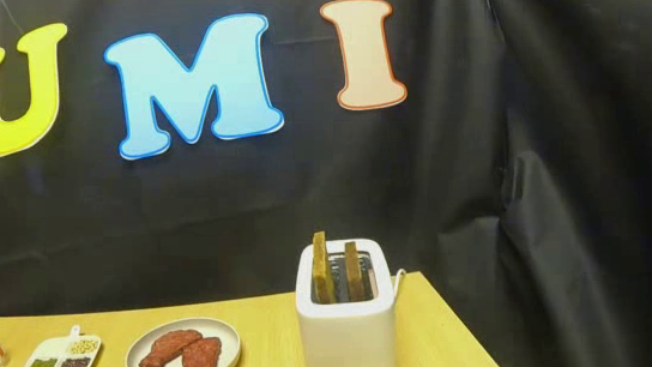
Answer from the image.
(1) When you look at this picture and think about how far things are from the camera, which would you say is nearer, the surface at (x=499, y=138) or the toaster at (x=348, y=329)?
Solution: That would be the toaster at (x=348, y=329).
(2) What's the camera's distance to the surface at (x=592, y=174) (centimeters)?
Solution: Close to 68.4 centimeters.
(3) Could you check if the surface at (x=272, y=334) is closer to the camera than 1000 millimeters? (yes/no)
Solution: yes
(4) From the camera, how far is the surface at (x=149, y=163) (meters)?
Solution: 0.749 meters from the camera.
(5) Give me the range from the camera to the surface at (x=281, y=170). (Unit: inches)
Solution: I'd say 32.5 inches.
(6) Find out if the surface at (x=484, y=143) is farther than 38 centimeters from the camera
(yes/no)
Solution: yes
